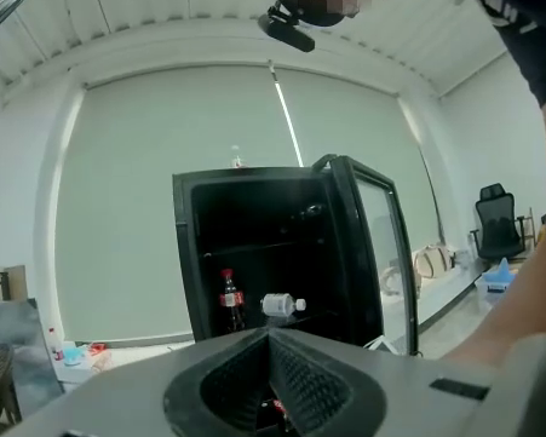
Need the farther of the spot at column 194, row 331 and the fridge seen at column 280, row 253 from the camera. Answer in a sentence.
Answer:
As for the spot at column 194, row 331 and the fridge seen at column 280, row 253, the farther away is the fridge seen at column 280, row 253.
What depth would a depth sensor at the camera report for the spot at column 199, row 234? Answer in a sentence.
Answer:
The spot at column 199, row 234 sits 38.3 cm from the camera.
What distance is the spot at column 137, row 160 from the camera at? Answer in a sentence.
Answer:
In camera coordinates, the spot at column 137, row 160 has a depth of 110.9 cm.
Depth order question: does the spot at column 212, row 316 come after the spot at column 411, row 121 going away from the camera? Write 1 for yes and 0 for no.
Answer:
0
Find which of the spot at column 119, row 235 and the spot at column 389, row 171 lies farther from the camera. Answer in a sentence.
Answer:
Of the spot at column 119, row 235 and the spot at column 389, row 171, the one sitting further away is the spot at column 389, row 171.
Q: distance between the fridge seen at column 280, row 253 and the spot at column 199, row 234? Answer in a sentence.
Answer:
Measured point to point, the fridge seen at column 280, row 253 and the spot at column 199, row 234 are 24.4 cm apart.
